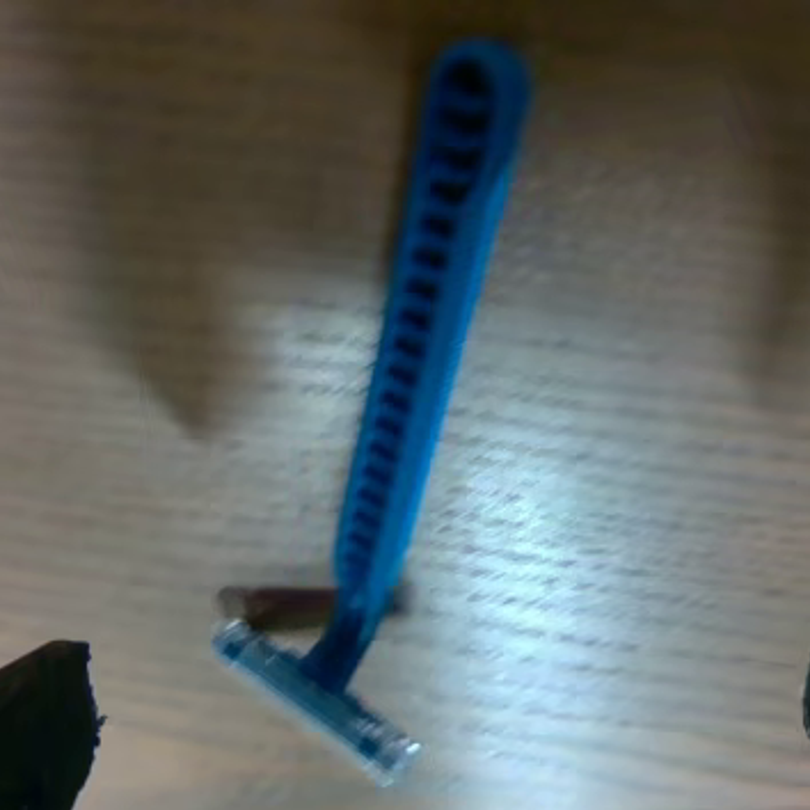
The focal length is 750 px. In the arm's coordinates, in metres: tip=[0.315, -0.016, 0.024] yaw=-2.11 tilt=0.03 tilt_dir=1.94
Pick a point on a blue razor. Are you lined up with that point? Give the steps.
Blue razor: at (472, 110)
Where the gripper would land: (434, 506)
Offset right in the image ≈ 0.005 m
Offset up in the image ≈ 0.064 m
Image right, in the arm's axes = (cos(yaw), sin(yaw)) = (cos(-2.11), sin(-2.11)) = (-0.513, -0.858)
Image up, in the arm's axes = (-sin(yaw), cos(yaw)) = (0.858, -0.513)
Move = offset right × image right + offset up × image up = 0.005 × (-0.513, -0.858) + 0.064 × (0.858, -0.513) = (0.052, -0.037) m
Target = tip + move = (0.315, -0.016) + (0.052, -0.037) = (0.367, -0.053) m
Length of the move = √(0.052² + (-0.037)²) = 0.064 m
Lined up (within 0.02 m)? 0.064 ≥ 0.02, so no
